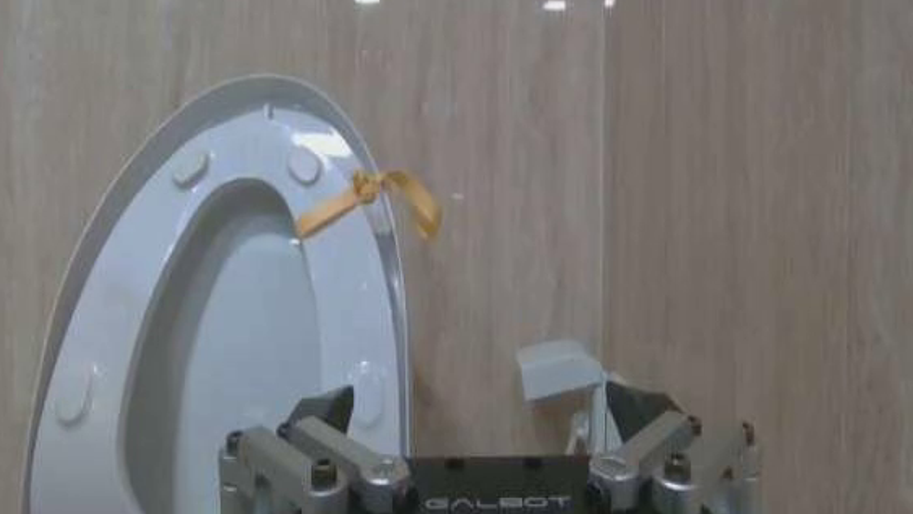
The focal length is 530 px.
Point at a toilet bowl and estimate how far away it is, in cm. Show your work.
Location: (200, 320)
Edge pixels: (46, 348), (406, 348)
Apparent size = 406 - 46 = 360 px
Real size: about 38.1 cm
Distance = focal length * real size / apparent size = 530 * 38.1 / 360 = 56.1 cm
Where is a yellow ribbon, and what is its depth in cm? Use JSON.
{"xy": [368, 187], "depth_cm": 57.0}
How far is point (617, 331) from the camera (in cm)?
75.4
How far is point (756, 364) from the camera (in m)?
0.40
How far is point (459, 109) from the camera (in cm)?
85.5
